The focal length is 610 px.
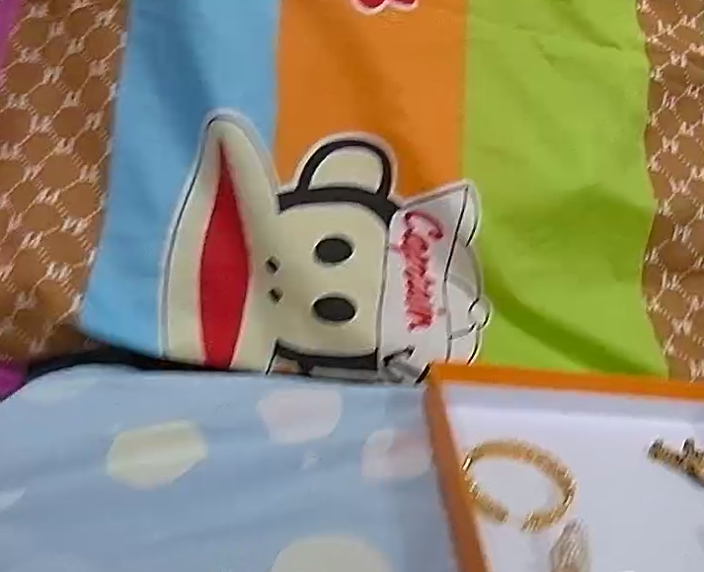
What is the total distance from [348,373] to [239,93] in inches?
7.39

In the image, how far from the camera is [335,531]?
0.816ft

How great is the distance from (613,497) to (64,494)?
27.7 cm

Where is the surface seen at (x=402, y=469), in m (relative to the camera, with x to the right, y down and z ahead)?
(0.024, 0.090, 0.288)

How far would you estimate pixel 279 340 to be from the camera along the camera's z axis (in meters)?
0.38

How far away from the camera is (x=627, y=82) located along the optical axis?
1.376 ft

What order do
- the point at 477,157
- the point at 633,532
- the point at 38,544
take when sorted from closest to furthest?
the point at 38,544 < the point at 633,532 < the point at 477,157

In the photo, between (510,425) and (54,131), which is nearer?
(510,425)

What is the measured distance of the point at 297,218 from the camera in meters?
0.37

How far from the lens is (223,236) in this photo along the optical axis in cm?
38.2

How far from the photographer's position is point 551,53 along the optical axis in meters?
0.42

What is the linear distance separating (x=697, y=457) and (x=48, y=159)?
0.48 metres

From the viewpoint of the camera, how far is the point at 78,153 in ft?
1.32

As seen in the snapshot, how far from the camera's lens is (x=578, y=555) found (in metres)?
0.24

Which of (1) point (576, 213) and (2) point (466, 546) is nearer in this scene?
(2) point (466, 546)

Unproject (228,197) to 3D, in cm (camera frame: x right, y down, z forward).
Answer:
(-7.8, -5.8, 37.7)

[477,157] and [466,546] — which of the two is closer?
[466,546]

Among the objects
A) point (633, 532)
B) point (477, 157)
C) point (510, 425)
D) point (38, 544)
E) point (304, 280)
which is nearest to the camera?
point (38, 544)

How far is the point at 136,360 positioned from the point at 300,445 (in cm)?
14.8

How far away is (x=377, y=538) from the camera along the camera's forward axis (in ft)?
0.81

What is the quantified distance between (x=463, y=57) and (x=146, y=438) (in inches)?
12.63

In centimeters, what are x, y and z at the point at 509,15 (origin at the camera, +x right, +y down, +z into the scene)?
(11.0, -21.0, 41.8)

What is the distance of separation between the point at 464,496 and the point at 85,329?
0.26m
